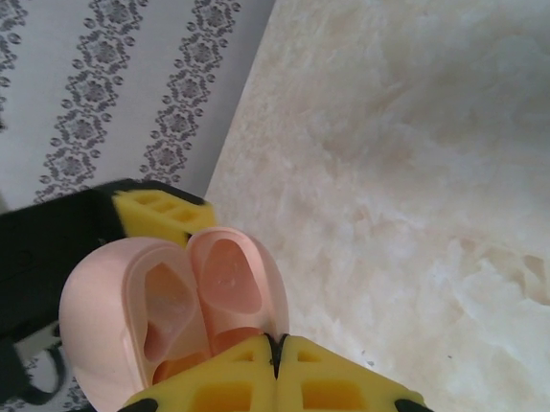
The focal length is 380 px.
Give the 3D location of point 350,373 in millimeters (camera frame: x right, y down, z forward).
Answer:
(14, 32, 71)

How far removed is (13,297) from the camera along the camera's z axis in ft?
0.48

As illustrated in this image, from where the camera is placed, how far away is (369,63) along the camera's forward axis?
0.34 metres

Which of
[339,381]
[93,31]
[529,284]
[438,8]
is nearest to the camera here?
[339,381]

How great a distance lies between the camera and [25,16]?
1.670ft

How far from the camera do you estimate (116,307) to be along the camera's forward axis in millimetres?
83

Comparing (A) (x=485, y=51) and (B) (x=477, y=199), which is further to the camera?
(A) (x=485, y=51)

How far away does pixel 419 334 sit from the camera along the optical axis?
8.91 inches

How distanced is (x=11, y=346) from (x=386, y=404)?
14.8 centimetres

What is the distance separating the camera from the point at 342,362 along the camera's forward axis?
0.07 meters

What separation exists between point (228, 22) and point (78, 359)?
24.67 inches

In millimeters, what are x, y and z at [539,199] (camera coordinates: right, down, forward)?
(135, -3, 189)

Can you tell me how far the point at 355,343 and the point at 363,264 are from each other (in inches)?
2.24

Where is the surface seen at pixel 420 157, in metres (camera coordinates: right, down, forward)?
(0.101, -0.034, 0.262)

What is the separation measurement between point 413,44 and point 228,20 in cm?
40.8

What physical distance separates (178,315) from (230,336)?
0.56 inches

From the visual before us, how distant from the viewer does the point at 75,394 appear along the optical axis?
0.66 m

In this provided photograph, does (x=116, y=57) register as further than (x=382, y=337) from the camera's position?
Yes

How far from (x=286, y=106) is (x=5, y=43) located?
0.39 metres

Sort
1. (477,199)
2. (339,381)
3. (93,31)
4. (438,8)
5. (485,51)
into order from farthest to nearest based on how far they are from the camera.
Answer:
1. (93,31)
2. (438,8)
3. (485,51)
4. (477,199)
5. (339,381)

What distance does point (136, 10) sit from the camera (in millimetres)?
560

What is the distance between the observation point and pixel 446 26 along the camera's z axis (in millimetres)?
273

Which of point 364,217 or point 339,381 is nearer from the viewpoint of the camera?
point 339,381
